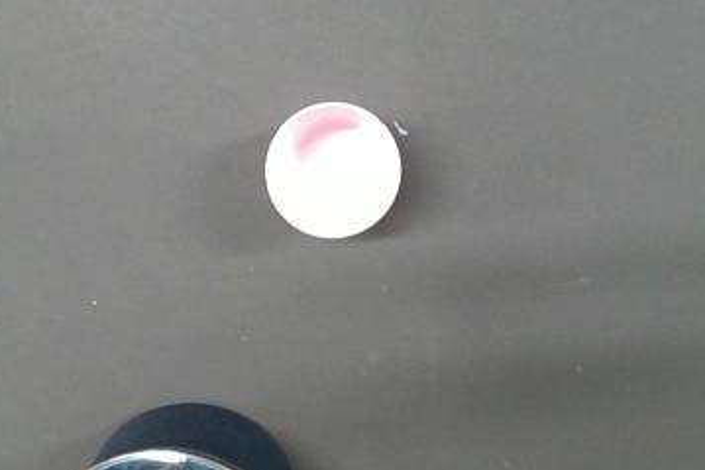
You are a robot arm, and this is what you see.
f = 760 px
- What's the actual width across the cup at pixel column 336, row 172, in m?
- The cup at pixel column 336, row 172 measures 0.077 metres across.
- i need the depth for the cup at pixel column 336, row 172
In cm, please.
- The estimated depth of the cup at pixel column 336, row 172 from the camera is 45.7 centimetres.
